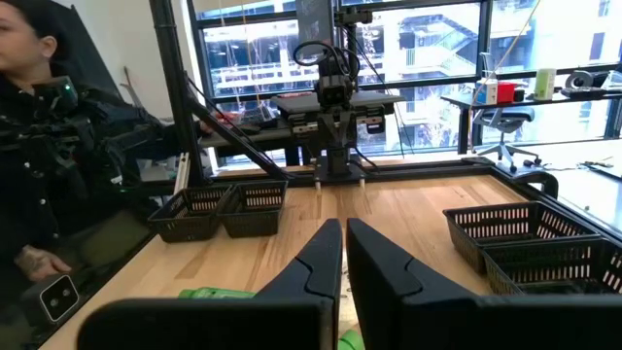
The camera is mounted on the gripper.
Point column 111, row 46 is at a depth of 2.2 metres.
Point column 485, row 146 has a depth from the camera of 3.5 metres.
The segment joining point column 125, row 28 and point column 485, row 146 has a length of 3.5 metres.
